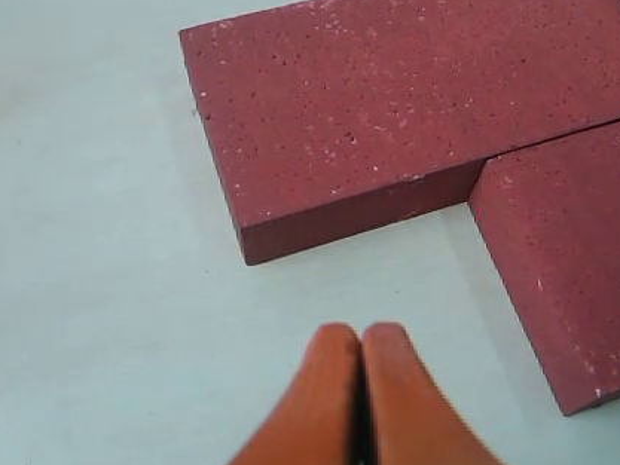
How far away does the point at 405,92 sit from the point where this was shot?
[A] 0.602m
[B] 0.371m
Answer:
B
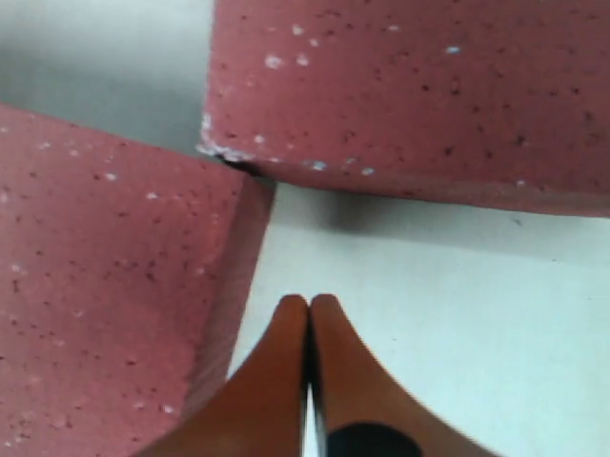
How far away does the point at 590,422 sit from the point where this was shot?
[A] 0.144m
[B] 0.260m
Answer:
A
